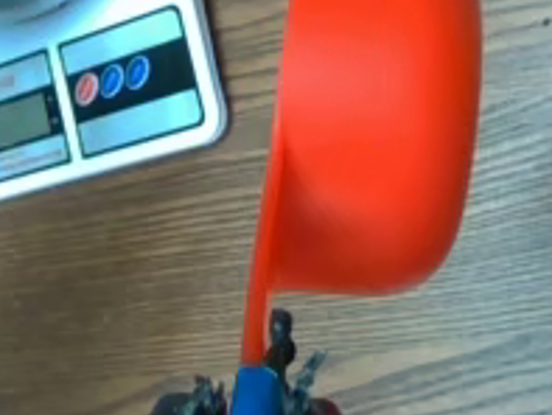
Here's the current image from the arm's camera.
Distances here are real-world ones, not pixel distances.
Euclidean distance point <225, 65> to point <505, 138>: 5 inches.
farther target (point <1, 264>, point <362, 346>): Point <1, 264>.
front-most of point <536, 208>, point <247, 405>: Point <247, 405>.
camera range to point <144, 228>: 17 inches.
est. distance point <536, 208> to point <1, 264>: 10 inches.
